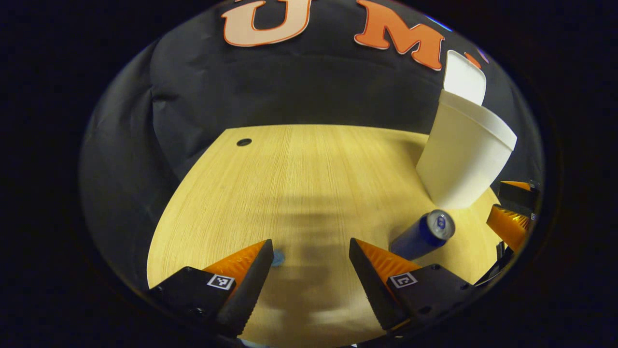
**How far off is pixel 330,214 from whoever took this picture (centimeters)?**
25.3 centimeters

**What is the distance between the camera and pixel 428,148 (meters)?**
0.286 meters

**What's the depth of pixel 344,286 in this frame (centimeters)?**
15.8 centimeters

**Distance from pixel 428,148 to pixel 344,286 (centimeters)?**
37.0 centimeters

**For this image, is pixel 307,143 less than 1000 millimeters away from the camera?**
yes

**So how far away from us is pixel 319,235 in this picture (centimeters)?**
22.3 centimeters

